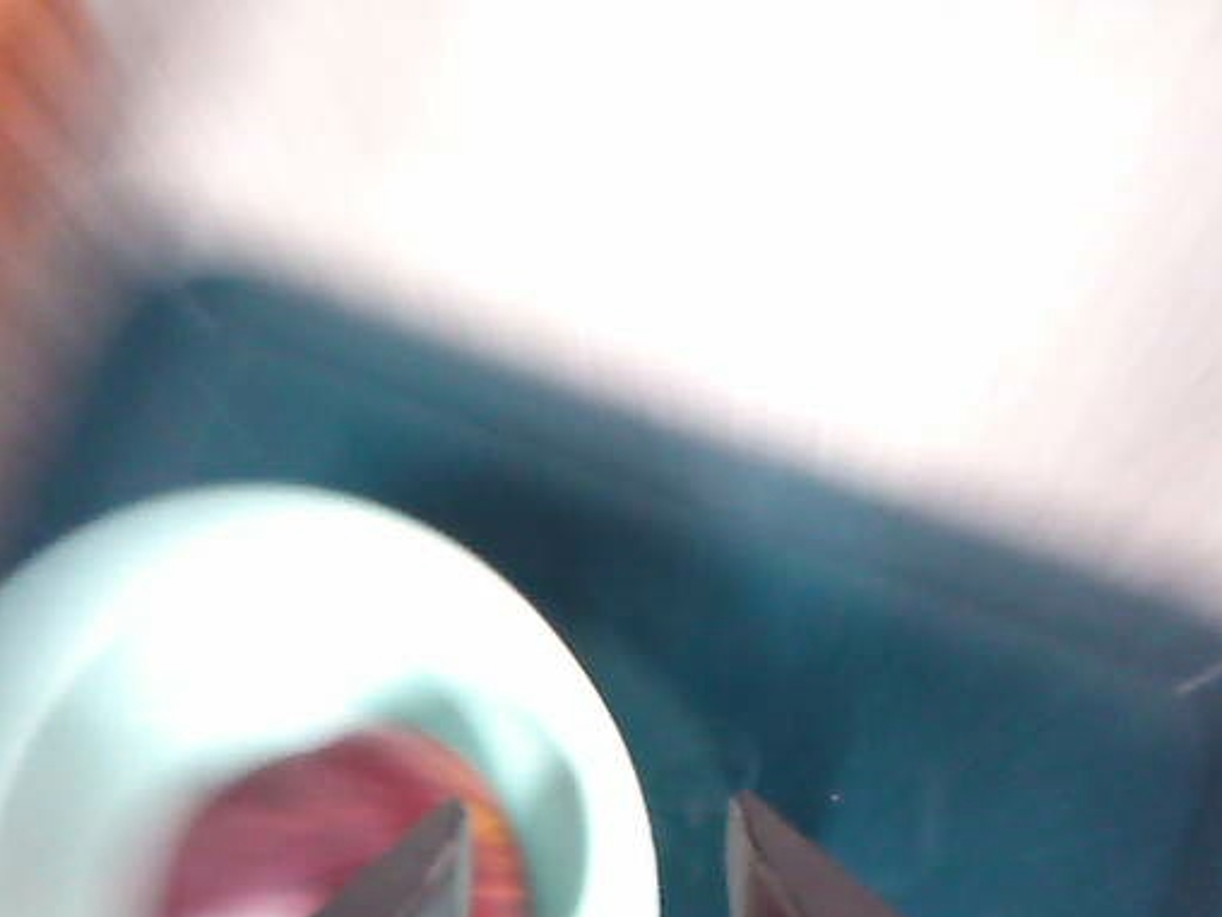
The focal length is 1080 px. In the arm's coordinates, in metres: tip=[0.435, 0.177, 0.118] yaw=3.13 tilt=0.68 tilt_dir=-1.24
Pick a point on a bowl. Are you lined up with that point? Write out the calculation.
Bowl: at (70, 725)
Where the gripper would land if lowered vertically: (658, 841)
Gap right in the picture ≈ -0.109 m
Gap up in the picture ≈ 0.020 m
Picture right, in the arm's axes = (cos(yaw), sin(yaw)) = (cos(3.13), sin(3.13)) = (-1.000, 0.012)
Picture up, in the arm's axes = (-sin(yaw), cos(yaw)) = (-0.012, -1.000)
Move = gap right · picture right + gap up · picture up = -0.109 · (-1.000, 0.012) + 0.020 · (-0.012, -1.000) = (0.109, -0.021) m
Goal = tip + move = (0.435, 0.177) + (0.109, -0.021) = (0.544, 0.156) m
Length of the move = √(0.109² + (-0.021)²) = 0.111 m
Lined up (within 0.02 m)? 0.111 ≥ 0.02, so no
